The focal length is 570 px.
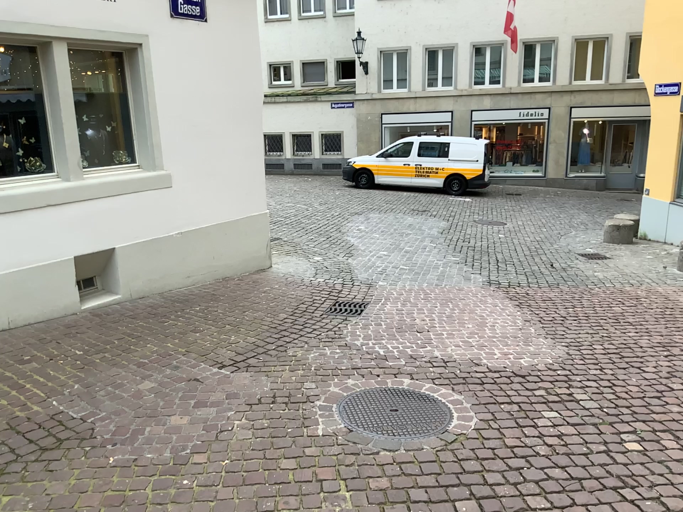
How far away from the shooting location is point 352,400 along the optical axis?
144 inches

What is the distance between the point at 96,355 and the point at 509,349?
3.27 m

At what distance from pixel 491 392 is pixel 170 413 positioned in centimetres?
207

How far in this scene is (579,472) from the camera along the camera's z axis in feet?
9.27

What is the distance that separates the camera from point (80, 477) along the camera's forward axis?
2.74 meters

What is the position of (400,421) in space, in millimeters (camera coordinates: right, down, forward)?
(382, 978, 3359)

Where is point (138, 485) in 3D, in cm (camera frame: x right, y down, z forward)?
(-93, 108, 268)

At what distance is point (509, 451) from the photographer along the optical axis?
302cm

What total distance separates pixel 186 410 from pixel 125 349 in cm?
128

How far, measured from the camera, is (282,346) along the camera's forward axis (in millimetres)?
4590

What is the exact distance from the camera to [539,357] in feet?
14.6

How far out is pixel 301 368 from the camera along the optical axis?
4.16m

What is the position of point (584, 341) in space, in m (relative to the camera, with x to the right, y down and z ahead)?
(2.11, 0.72, 4.81)

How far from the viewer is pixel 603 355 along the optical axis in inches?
177

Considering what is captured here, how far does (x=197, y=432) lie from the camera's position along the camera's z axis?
3203mm

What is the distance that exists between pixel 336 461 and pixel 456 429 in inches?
30.7
